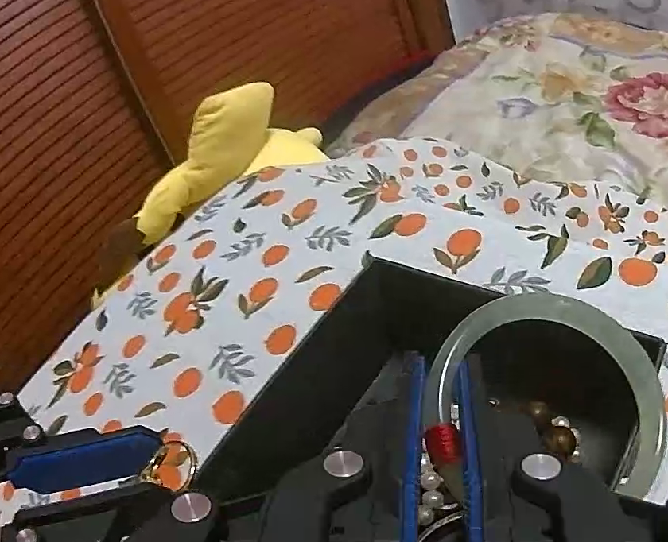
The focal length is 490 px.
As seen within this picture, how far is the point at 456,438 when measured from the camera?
116 mm

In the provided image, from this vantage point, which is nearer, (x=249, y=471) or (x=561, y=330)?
(x=561, y=330)

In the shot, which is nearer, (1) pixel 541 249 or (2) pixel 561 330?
(2) pixel 561 330

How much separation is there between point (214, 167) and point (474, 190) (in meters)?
0.333

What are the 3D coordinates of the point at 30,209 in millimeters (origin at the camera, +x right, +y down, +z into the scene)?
(-526, -94, 714)

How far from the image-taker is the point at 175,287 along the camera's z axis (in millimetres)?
368

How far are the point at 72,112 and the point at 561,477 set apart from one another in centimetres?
87.2

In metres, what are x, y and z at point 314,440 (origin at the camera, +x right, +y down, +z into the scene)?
(-0.011, 0.075, 0.210)

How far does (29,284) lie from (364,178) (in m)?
0.627

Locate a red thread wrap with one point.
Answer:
(442, 441)

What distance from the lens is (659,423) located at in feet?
0.354

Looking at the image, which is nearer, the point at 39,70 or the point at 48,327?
the point at 39,70

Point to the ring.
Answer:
(176, 458)

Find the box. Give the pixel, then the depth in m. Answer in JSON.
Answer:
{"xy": [317, 373], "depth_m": 0.204}

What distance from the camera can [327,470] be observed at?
0.079 m

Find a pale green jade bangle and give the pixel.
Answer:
(635, 358)

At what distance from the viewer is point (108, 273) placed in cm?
56.5

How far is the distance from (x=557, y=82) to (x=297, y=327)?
91.3cm

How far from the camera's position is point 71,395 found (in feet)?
1.067

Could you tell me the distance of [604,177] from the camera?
2.142ft

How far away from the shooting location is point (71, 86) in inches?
27.84
